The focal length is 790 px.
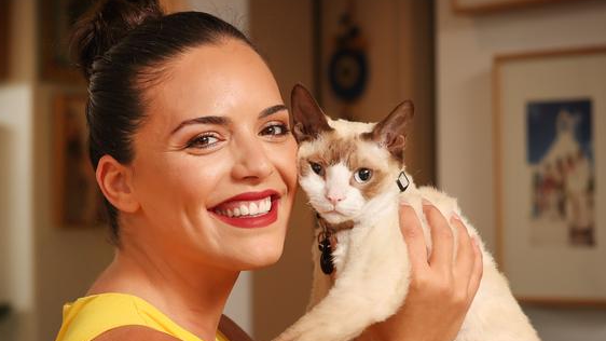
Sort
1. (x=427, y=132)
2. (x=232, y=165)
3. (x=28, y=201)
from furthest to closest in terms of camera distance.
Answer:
(x=28, y=201)
(x=427, y=132)
(x=232, y=165)

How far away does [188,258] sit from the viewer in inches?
44.0

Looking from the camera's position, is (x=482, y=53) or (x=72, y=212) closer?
(x=482, y=53)

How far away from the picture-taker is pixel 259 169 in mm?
1014

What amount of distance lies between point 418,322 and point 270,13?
4.67 ft

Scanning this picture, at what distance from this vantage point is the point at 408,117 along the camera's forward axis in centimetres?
111

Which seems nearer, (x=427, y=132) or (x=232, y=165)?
(x=232, y=165)

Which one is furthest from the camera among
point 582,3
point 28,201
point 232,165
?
point 28,201

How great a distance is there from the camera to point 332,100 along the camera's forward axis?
2.56 metres

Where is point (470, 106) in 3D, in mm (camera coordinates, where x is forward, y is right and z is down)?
(2081, 440, -169)

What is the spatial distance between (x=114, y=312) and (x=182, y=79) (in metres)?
0.32

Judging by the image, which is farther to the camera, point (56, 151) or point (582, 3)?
point (56, 151)

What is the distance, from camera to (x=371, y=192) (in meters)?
1.10

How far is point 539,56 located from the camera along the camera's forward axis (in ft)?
6.42

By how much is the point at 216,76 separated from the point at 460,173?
1.19m

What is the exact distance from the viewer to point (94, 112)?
3.81 feet

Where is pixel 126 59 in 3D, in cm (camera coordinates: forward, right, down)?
(111, -25, -16)

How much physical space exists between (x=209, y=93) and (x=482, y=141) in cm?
120

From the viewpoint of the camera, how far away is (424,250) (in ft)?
3.51

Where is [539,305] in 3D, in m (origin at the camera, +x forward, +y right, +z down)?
(2.01, 0.60, 0.34)

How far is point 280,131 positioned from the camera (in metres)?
1.11

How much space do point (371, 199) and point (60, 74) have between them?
2496 mm

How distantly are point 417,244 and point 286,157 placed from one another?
215mm
